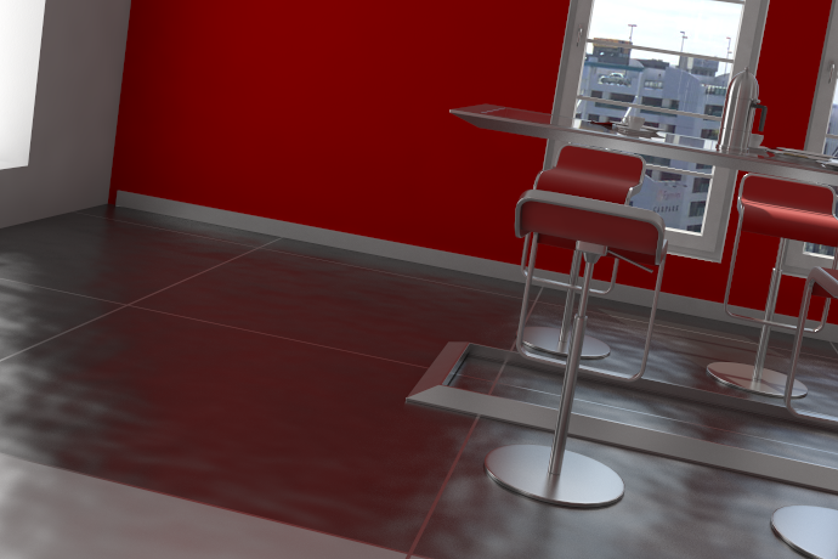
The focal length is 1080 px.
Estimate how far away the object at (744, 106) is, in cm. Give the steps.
Opposite edges: (746, 68), (731, 152)
Actual size ≈ 29.2 cm
Size in the image = √((746 - 731)² + (152 - 68)²) = 85 px
Depth = focal length × actual size / size in the image = 1080 × 29.2 / 85 = 371.0 cm
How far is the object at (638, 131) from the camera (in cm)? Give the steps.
Opposite edges: (613, 129), (656, 132)
Actual size ≈ 15.4 cm
Size in the image = √((656 - 613)² + (132 - 129)²) = 43 px
Depth = focal length × actual size / size in the image = 1080 × 15.4 / 43 = 386.8 cm
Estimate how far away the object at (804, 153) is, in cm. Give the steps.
Opposite edges: (773, 149), (834, 159)
Actual size ≈ 22.5 cm
Size in the image = √((834 - 773)² + (159 - 149)²) = 62 px
Depth = focal length × actual size / size in the image = 1080 × 22.5 / 62 = 391.9 cm
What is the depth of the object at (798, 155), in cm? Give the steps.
Opposite edges: (765, 150), (833, 159)
Actual size ≈ 23.5 cm
Size in the image = √((833 - 765)² + (159 - 150)²) = 69 px
Depth = focal length × actual size / size in the image = 1080 × 23.5 / 69 = 367.8 cm
